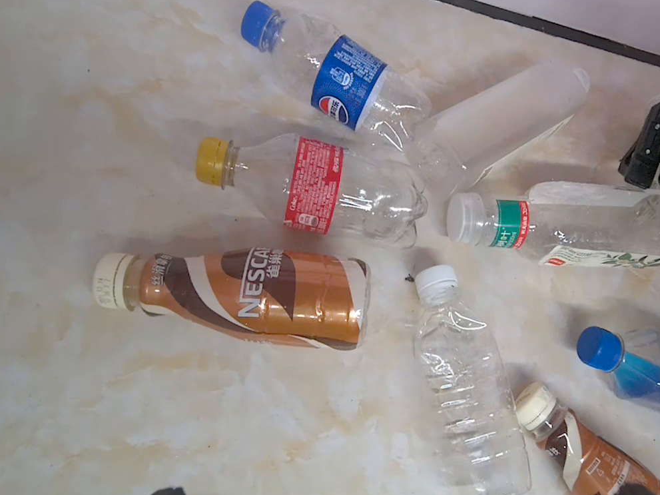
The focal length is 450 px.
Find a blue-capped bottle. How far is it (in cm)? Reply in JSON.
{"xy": [337, 77], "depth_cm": 33.7}
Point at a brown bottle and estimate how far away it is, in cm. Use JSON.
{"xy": [599, 469], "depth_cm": 31.9}
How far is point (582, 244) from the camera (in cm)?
37.1
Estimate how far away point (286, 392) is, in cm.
30.8
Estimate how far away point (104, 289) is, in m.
0.266
